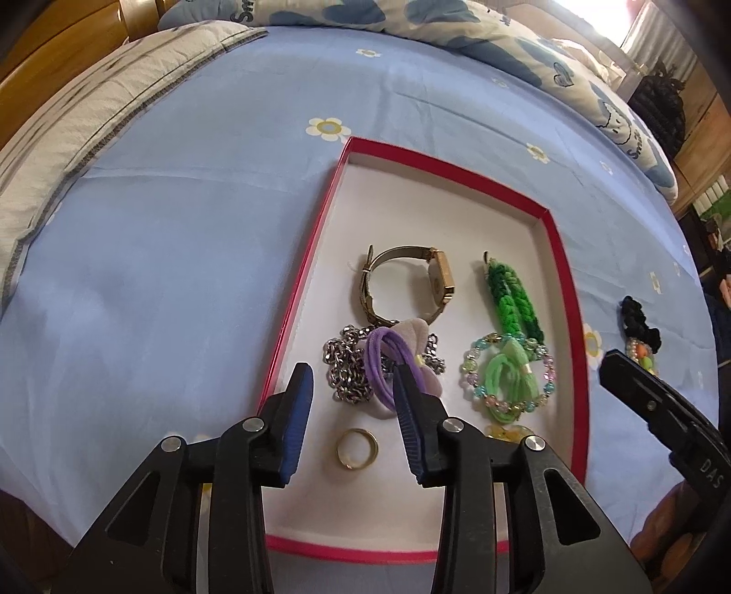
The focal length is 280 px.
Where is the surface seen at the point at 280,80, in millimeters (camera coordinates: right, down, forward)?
(-98, -299, 287)

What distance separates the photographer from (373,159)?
22.9cm

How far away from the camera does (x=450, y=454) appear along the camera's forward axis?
0.222 ft

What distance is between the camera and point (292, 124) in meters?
0.245

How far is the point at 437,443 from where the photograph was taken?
7.2 cm

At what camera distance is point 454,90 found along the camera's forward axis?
35.5cm

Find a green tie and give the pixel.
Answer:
(510, 379)

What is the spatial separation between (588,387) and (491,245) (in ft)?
0.470

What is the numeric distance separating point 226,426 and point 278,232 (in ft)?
0.421

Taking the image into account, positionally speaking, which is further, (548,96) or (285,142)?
(548,96)

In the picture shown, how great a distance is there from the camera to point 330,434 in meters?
0.138

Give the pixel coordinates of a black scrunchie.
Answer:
(640,320)

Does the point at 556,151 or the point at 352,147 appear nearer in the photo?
the point at 352,147

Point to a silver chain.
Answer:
(343, 370)

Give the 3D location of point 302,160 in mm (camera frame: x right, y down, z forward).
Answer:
(-44, -124, 223)

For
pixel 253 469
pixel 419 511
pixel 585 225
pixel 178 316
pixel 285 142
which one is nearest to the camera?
pixel 253 469

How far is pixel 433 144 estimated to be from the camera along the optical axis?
266 millimetres

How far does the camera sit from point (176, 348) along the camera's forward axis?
0.141m

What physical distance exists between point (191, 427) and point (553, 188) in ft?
1.485

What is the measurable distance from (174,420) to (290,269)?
11.7 cm

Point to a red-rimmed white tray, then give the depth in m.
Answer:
(564, 292), 0.193 m

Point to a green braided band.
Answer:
(511, 299)

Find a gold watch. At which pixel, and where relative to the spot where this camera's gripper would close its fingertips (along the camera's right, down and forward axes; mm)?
[411, 283], offset (40, -47, 57)
